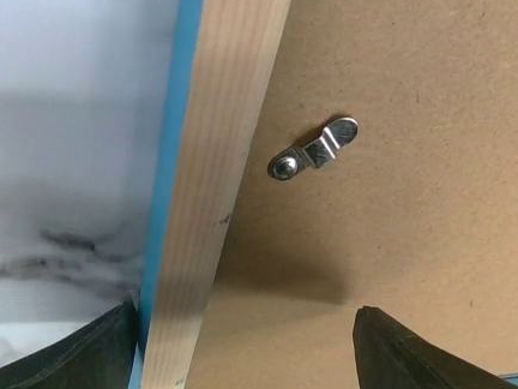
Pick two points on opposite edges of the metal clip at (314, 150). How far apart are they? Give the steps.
True span ~ 2.5 cm
Endpoints: (272, 177), (357, 125)
Apparent span = sqrt((357 - 272)**2 + (177 - 125)**2) = 100 px
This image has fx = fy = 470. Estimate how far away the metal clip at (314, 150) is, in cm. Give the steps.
Distance = focal length * true span / apparent span = 470 * 2.5 / 100 = 11.8 cm
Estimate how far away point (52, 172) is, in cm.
10.9
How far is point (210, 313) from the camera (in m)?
0.150
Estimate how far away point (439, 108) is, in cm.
12.1
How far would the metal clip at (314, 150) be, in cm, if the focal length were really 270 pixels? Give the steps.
Distance = focal length * true span / apparent span = 270 * 2.5 / 100 = 6.8 cm
